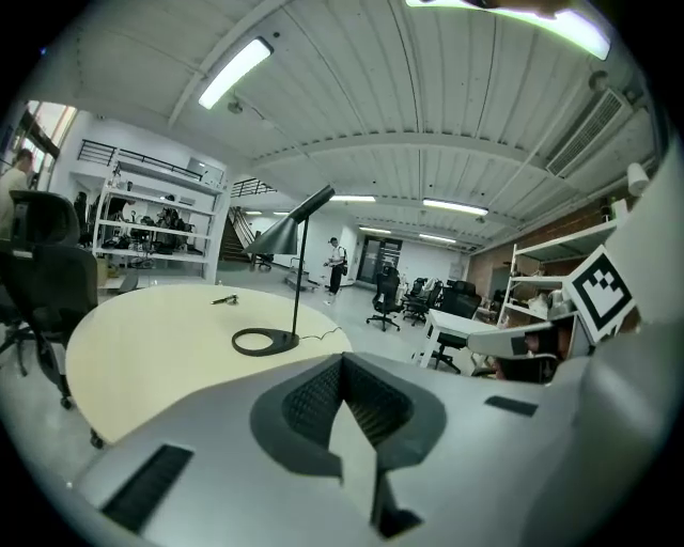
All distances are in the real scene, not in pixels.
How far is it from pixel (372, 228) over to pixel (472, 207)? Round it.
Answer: 349 cm
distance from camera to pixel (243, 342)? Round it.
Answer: 44 cm
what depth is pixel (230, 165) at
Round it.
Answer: 269 cm
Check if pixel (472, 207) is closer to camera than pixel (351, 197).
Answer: yes
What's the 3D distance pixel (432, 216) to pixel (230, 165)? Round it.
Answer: 546 cm
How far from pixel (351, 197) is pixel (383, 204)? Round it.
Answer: 109 cm
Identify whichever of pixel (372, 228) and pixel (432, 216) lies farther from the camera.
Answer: pixel (372, 228)
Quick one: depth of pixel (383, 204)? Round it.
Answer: 411 cm
